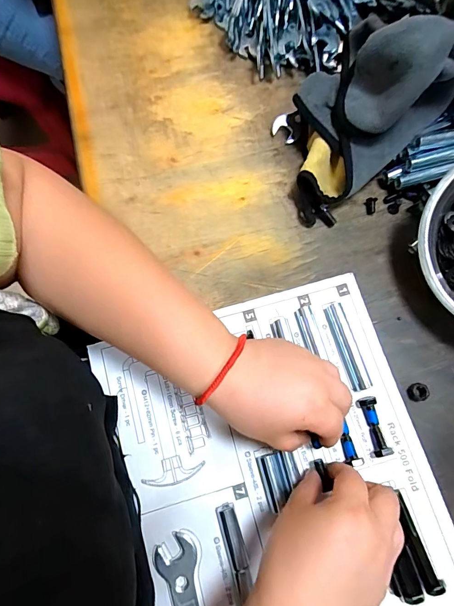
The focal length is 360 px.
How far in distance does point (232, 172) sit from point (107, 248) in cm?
20.7

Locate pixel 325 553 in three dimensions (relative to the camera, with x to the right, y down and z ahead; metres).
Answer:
(0.063, 0.161, 0.228)

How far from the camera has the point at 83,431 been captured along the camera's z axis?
21.5 centimetres

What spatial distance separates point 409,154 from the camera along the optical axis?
40.5cm

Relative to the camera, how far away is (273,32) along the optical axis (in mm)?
468

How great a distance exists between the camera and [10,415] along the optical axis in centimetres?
17.5

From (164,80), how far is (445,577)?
609 mm

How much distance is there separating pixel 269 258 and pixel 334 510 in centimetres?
24.5

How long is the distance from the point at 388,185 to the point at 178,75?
29.8 cm

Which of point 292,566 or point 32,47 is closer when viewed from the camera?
point 292,566

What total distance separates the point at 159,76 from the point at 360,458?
1.635 feet

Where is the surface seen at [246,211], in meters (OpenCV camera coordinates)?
(0.022, -0.105, 0.413)

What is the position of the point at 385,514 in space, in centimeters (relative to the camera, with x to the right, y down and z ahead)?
(11.4, 15.2, 25.4)

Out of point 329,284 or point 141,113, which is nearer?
point 329,284

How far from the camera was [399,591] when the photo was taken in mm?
299

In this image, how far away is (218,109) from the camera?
1.479 feet

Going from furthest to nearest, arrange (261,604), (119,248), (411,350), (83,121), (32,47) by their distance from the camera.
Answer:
1. (32,47)
2. (83,121)
3. (411,350)
4. (119,248)
5. (261,604)

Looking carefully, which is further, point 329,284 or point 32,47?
point 32,47

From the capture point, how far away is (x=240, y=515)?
31.8cm

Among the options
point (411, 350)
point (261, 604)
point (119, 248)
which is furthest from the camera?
point (411, 350)

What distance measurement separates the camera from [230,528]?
1.002 ft

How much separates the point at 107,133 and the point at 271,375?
353 millimetres

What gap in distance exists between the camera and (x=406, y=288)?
38.6 centimetres
